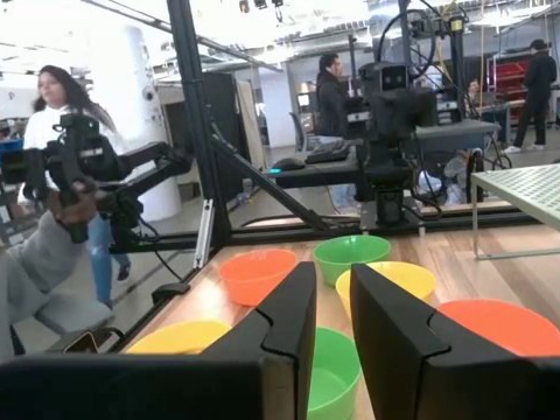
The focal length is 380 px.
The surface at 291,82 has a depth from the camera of 424.4 cm.
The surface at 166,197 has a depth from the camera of 345.2 cm.
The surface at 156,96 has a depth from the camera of 350.3 cm.
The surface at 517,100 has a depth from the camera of 376.0 cm.
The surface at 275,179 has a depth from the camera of 124.0 cm.
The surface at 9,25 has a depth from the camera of 346.2 cm.
